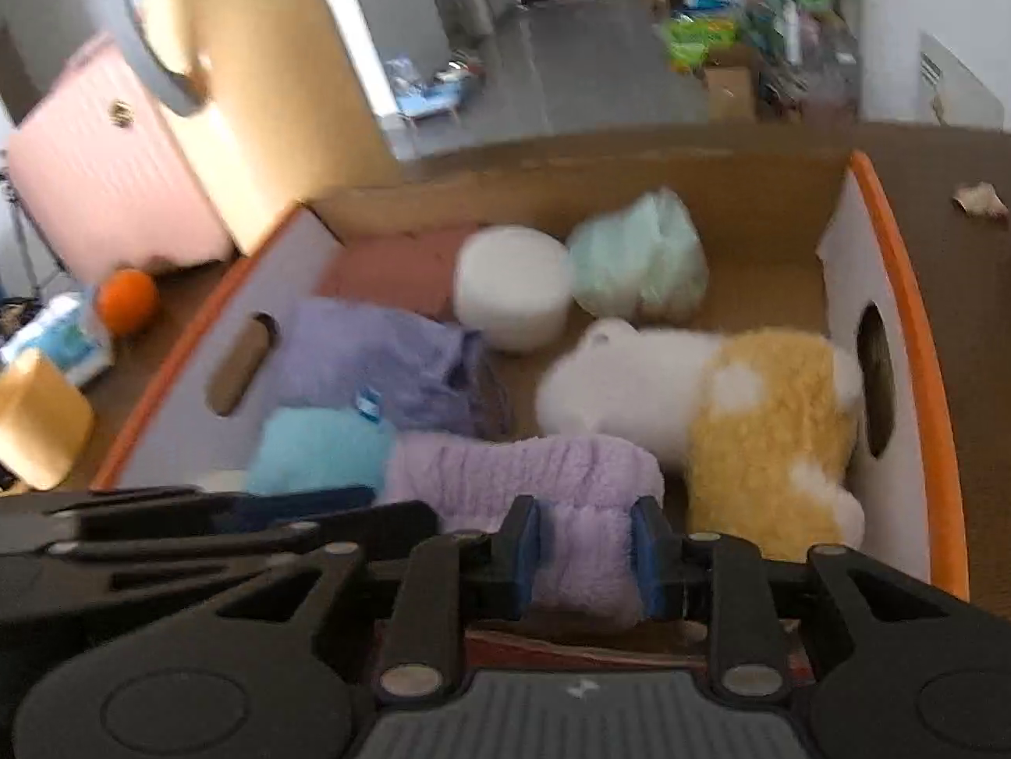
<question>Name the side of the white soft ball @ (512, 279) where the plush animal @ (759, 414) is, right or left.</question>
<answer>Right.</answer>
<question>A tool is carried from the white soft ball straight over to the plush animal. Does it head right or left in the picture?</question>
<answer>Right.</answer>
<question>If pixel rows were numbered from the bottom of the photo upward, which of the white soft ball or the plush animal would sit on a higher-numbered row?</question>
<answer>The white soft ball.</answer>
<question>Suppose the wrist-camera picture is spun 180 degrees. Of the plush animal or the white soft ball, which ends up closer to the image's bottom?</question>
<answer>The white soft ball.</answer>
